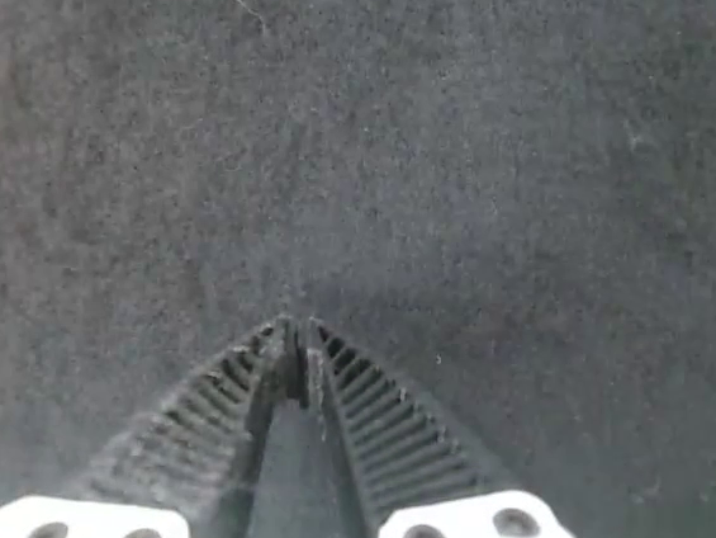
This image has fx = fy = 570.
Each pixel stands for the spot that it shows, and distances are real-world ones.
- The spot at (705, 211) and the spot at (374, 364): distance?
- 3.7 inches
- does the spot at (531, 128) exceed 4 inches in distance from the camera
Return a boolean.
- true
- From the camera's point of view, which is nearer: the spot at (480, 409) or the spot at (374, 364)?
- the spot at (374, 364)
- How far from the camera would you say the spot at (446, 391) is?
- 5.5 inches
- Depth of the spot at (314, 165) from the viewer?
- 5.4 inches
